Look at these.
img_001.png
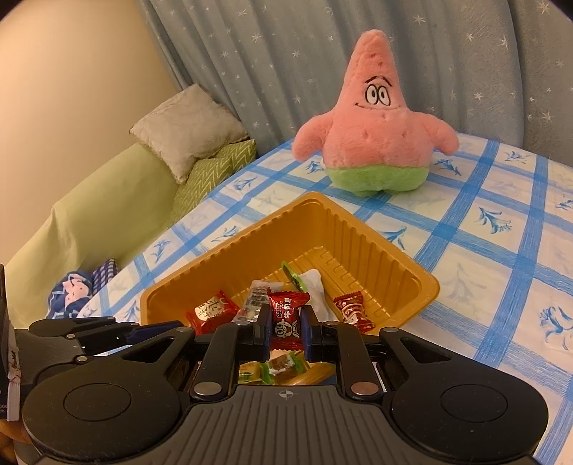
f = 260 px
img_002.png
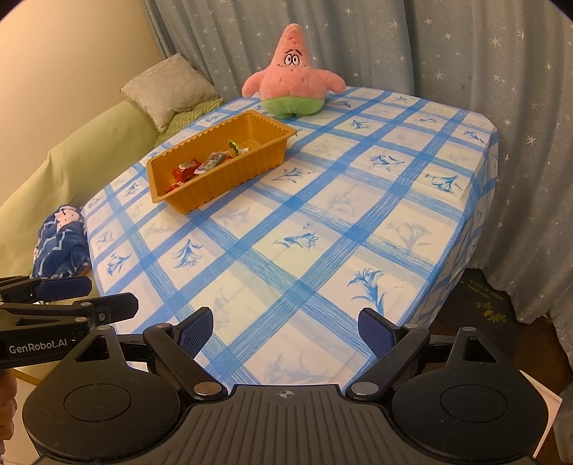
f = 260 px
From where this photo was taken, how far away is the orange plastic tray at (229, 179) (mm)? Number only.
450
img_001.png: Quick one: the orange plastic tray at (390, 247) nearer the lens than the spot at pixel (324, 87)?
Yes.
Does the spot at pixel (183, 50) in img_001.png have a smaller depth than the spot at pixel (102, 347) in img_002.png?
No.
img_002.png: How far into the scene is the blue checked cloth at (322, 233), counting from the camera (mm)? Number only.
354
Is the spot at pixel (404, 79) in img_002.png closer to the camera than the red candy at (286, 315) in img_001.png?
No.
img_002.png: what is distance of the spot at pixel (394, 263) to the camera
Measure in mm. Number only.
297
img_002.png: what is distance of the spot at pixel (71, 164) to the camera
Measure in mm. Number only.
1055
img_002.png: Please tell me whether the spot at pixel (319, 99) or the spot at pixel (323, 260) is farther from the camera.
spot at pixel (319, 99)
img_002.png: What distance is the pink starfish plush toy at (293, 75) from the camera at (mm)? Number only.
526
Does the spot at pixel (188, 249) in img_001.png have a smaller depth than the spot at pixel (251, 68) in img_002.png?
Yes.
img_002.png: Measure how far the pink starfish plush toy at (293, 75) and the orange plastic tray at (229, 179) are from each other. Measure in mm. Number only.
310
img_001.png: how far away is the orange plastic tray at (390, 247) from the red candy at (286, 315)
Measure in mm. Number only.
142
